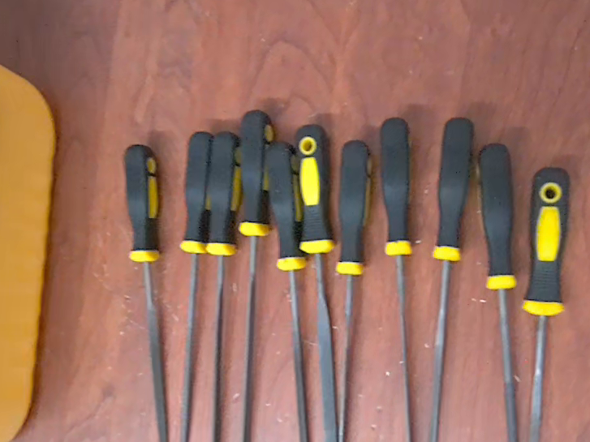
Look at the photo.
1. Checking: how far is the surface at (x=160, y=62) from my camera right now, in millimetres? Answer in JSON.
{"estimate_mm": 329}
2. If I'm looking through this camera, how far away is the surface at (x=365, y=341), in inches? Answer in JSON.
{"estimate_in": 10.6}
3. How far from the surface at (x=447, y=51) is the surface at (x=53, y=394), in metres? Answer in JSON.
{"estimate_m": 0.290}
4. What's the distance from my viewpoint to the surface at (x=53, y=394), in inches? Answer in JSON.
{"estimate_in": 13.2}
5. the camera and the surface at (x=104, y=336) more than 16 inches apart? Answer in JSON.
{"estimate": false}
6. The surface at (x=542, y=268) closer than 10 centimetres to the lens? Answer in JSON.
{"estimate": false}
